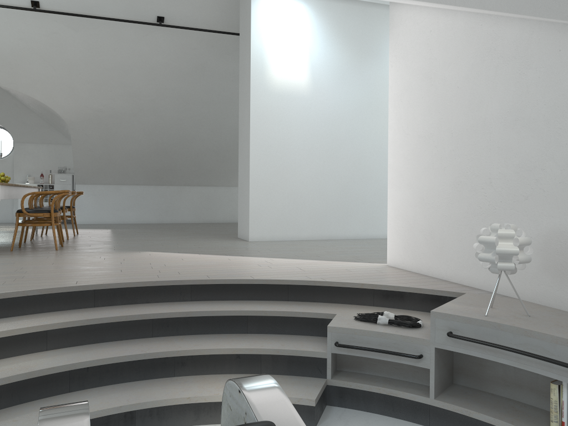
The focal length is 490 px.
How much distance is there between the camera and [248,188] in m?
7.36

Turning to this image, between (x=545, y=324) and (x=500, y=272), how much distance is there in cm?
37

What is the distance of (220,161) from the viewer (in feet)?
37.9

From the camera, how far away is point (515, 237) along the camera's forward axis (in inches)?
111

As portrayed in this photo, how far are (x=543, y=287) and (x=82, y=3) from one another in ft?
25.0

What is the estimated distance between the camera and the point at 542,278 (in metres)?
3.11

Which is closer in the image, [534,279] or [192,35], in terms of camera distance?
[534,279]

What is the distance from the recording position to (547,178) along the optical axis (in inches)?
121

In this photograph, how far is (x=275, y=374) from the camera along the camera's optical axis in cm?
328

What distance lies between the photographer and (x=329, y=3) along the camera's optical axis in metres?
7.72

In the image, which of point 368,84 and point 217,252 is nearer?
point 217,252

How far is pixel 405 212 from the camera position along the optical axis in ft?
15.0

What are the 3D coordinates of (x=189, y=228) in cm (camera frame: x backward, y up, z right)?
(-1001, -62, -193)

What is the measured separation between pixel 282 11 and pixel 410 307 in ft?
17.5

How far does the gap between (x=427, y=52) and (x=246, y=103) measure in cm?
373

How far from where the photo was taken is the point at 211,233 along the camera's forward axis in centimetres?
873

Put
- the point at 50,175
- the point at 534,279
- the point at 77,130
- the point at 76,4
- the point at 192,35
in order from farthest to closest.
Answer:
the point at 50,175 → the point at 77,130 → the point at 192,35 → the point at 76,4 → the point at 534,279

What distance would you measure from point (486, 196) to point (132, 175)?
9.25 metres

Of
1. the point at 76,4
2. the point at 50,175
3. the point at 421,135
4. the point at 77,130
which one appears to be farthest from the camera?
the point at 50,175

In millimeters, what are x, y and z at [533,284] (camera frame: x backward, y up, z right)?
(-3174, -555, 1610)

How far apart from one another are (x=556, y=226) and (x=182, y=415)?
2.53 m

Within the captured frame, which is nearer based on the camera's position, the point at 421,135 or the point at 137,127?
the point at 421,135

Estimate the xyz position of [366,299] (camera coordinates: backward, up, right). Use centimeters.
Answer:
(-382, -79, 64)
